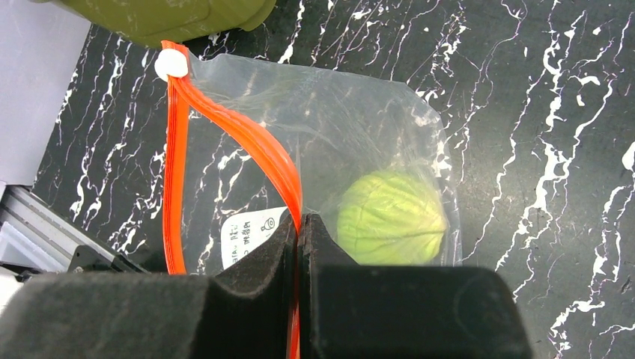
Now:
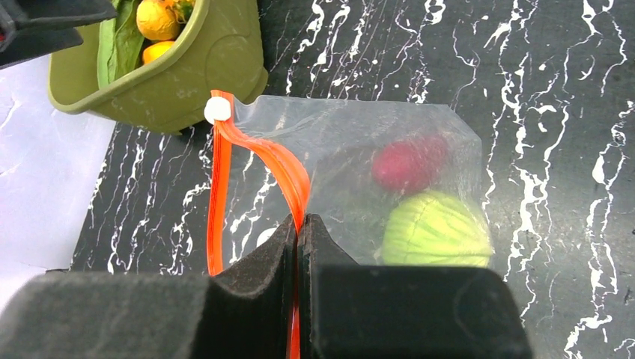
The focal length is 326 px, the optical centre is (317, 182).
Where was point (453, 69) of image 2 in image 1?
[494, 19]
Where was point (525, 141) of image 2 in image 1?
[558, 113]
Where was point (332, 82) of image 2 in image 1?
[353, 14]
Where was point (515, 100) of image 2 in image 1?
[557, 65]
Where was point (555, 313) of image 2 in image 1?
[550, 293]
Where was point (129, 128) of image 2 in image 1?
[107, 34]
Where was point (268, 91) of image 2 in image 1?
[275, 14]
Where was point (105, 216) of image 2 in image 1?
[76, 134]
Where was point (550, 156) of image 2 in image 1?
[582, 134]
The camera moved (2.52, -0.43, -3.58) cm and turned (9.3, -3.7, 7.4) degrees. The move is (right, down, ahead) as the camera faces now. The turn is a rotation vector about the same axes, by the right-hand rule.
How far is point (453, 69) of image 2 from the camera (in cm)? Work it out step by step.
In image 1: (494, 19)
Lens distortion: small
Corrected for the turn = (494, 19) rotated by (-9.3, 3.7, -7.4) degrees = (490, 55)
Parallax in x = 490 - 453 = 37 px
Pixels from centre = 490 - 317 = 173 px
Depth = (focal length · move right - pixels from centre · move ahead) / parallax = (326 · 2.52 - 173 · (-3.58)) / 37 = (821.52 - (-619.34)) / 37 = 1440.86 / 37 = 38.9 cm
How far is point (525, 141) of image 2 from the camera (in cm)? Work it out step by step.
In image 1: (558, 113)
Lens distortion: small
Corrected for the turn = (558, 113) rotated by (-9.3, 3.7, -7.4) degrees = (576, 132)
Parallax in x = 576 - 525 = 51 px
Pixels from centre = 576 - 317 = 259 px
Depth = (focal length · move right - pixels from centre · move ahead) / parallax = (326 · 2.52 - 259 · (-3.58)) / 51 = (821.52 - (-927.22)) / 51 = 1748.74 / 51 = 34.3 cm
